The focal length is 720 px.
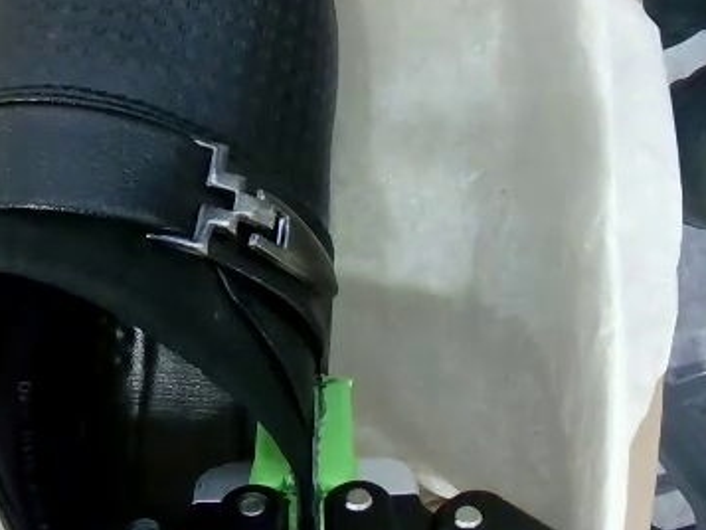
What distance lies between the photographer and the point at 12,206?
9.8 cm

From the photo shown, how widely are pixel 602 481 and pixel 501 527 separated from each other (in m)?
0.08

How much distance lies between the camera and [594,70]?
0.452ft

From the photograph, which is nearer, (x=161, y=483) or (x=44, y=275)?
(x=44, y=275)

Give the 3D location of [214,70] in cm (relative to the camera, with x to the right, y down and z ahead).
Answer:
(-2.5, -3.5, 12.4)

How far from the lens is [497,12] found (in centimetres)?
21.0

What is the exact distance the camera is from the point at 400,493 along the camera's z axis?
111 millimetres

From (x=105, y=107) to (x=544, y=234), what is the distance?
151 mm

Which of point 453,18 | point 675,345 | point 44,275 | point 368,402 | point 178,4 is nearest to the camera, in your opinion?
point 44,275

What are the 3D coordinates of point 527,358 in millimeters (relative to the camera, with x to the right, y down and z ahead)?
(58, 31, 232)

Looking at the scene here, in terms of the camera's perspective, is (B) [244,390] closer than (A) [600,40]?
Yes

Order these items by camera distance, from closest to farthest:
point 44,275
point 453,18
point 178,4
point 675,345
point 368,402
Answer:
point 44,275, point 178,4, point 453,18, point 368,402, point 675,345

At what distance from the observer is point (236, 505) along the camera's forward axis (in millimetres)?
104

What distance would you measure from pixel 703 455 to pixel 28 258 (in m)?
1.11

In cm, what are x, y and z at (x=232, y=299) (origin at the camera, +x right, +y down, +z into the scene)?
(-1.9, 0.6, 11.5)

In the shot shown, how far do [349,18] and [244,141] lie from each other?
14.2 cm

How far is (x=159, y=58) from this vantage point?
0.12 m

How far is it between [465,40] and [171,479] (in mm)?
161

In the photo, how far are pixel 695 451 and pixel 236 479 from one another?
1.08 meters

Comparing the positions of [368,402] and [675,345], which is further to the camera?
[675,345]

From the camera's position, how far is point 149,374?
144 millimetres

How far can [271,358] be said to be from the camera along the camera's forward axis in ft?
0.39

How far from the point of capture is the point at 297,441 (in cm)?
11.8
